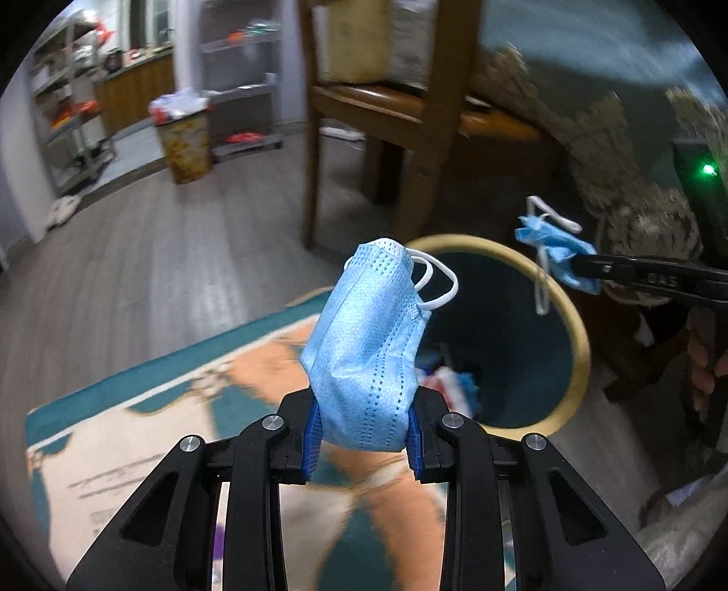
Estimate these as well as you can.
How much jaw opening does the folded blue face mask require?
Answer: 4.3 cm
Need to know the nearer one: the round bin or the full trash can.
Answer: the round bin
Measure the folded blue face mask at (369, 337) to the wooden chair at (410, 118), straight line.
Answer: 28.0 cm
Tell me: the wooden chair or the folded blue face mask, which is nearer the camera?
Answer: the folded blue face mask
